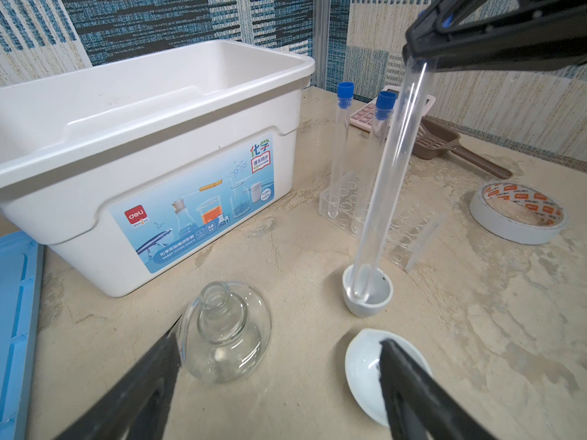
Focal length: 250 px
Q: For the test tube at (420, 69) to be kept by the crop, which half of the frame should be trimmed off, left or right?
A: Left
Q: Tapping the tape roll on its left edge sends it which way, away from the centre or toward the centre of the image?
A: Away from the centre
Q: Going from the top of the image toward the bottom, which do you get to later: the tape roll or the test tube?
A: The tape roll
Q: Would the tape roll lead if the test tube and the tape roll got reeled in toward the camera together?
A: No
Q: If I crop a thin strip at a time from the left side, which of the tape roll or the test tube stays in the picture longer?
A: The tape roll
